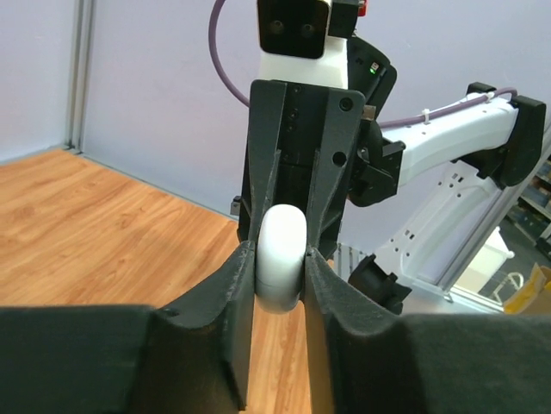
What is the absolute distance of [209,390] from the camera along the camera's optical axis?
6.3 centimetres

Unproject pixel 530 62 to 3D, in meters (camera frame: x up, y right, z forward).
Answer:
(0.288, 0.488, 0.649)

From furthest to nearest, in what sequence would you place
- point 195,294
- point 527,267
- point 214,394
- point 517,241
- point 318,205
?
point 517,241 > point 527,267 > point 318,205 > point 195,294 > point 214,394

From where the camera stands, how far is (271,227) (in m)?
0.138

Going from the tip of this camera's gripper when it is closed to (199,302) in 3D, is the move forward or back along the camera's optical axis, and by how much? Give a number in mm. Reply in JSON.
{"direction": "back", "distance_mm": 67}

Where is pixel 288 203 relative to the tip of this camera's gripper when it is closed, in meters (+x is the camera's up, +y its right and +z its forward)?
(0.023, 0.006, 0.075)

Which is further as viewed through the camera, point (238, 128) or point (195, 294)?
point (238, 128)

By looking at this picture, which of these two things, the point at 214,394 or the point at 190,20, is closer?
the point at 214,394

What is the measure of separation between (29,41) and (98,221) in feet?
1.261

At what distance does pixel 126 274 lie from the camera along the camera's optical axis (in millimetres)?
531

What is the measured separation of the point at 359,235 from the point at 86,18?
2.657 ft

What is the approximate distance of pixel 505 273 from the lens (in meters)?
2.527

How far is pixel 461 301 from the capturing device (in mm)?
831

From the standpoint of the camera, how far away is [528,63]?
0.649 metres

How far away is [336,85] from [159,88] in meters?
0.694

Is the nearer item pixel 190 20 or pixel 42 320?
pixel 42 320

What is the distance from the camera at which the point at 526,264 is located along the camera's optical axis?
351.6 centimetres

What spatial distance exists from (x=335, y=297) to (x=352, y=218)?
0.778m

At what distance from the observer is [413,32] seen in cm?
66.0

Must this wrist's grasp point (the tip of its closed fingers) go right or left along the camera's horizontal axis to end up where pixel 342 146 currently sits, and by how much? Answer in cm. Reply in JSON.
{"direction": "right", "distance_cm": 3.6}

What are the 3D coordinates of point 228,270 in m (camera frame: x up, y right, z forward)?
(-0.019, -0.017, 0.108)

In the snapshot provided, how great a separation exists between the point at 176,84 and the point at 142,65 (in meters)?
0.089

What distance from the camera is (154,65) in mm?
773

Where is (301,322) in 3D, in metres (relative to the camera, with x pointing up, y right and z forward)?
(-0.192, 0.036, 0.576)

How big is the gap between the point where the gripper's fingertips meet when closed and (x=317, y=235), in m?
0.031

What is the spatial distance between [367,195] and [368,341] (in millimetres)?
294

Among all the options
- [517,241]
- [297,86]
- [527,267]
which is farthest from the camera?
[517,241]
